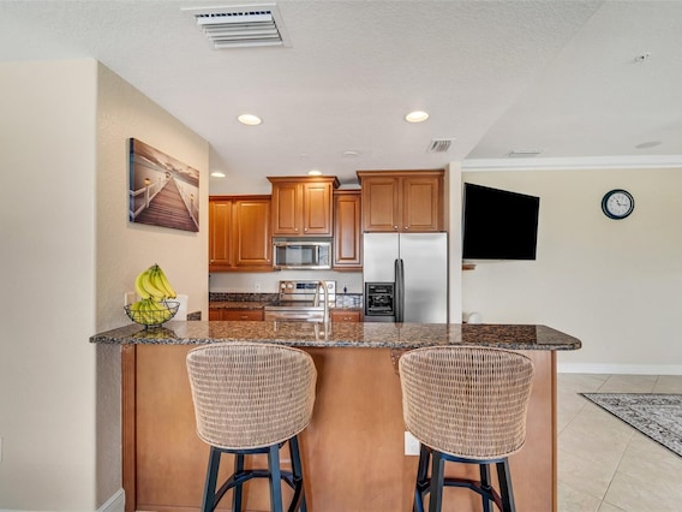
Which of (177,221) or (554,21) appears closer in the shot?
(554,21)

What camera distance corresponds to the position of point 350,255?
4.22m

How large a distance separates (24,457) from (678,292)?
19.6 feet

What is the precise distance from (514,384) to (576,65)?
2.08m

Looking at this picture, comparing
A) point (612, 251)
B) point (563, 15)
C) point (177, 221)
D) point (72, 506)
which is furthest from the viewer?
point (612, 251)

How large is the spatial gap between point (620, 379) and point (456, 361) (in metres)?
3.99

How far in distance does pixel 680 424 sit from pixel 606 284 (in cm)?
172

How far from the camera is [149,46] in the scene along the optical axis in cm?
163

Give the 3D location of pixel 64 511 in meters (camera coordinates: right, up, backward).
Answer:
(-1.34, -1.24, -1.74)

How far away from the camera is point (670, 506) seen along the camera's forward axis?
73.0 inches

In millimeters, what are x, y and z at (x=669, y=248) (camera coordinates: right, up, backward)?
(3897, 92, -4000)

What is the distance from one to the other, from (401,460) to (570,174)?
156 inches

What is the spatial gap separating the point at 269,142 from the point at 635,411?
397 cm

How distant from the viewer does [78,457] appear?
1.71 metres

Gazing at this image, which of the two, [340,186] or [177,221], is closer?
[177,221]

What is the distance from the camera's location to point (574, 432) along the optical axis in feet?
8.81

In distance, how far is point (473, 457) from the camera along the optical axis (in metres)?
1.21

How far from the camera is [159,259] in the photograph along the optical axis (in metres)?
2.21

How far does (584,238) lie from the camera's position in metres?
4.09

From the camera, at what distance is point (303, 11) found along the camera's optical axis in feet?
4.54

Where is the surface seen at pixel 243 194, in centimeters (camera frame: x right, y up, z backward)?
(-132, 84, -478)

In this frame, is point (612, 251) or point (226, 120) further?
point (612, 251)

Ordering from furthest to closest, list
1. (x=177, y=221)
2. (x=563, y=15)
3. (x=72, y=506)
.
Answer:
1. (x=177, y=221)
2. (x=72, y=506)
3. (x=563, y=15)
